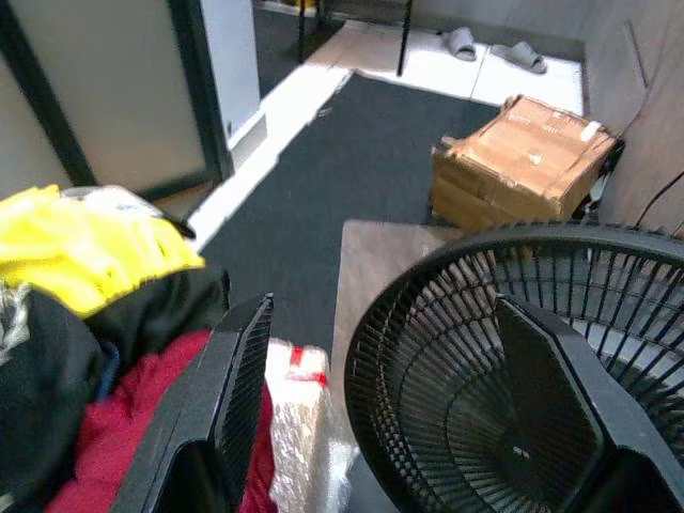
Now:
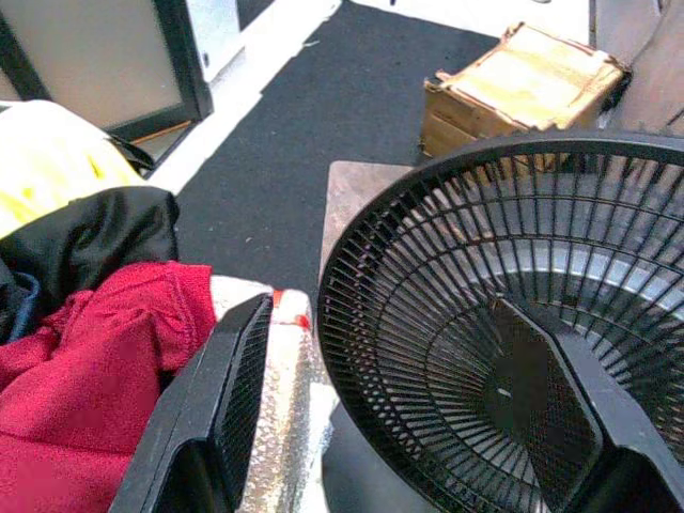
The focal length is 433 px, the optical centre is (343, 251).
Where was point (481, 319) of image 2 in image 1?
[495, 381]
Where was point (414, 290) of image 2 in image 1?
[434, 354]
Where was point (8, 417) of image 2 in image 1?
[103, 468]
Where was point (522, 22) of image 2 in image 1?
[520, 95]
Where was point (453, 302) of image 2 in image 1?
[470, 366]
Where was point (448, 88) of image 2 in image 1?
[454, 155]
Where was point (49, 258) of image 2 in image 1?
[127, 329]
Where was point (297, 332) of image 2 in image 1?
[316, 389]
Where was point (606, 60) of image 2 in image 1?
[600, 129]
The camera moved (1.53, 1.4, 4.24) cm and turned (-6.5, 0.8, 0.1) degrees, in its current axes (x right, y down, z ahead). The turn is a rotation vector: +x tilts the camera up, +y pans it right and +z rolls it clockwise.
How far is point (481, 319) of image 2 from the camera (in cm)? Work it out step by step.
Match in image 1: (495, 381)
Lens distortion: small
With the camera's turn undone = (495, 381) rotated by (6.5, -0.8, -0.1) degrees = (484, 328)
Parallax in y = 328 - 319 = 9 px, too small to triangulate
Depth ≈ 26.3 cm
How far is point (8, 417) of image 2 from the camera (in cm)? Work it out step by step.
Match in image 1: (103, 468)
Lens distortion: small
With the camera's turn undone = (103, 468) rotated by (6.5, -0.8, -0.1) degrees = (107, 411)
Parallax in x = 107 - 8 = 99 px
Pixels from centre = 107 - 343 = -236 px
Depth = (focal length · move right - pixels from centre · move ahead) / parallax = (433 · 1.53 - (-236) · 4.24) / 99 = (662.49 - (-1000.64)) / 99 = 1663.13 / 99 = 16.8 cm
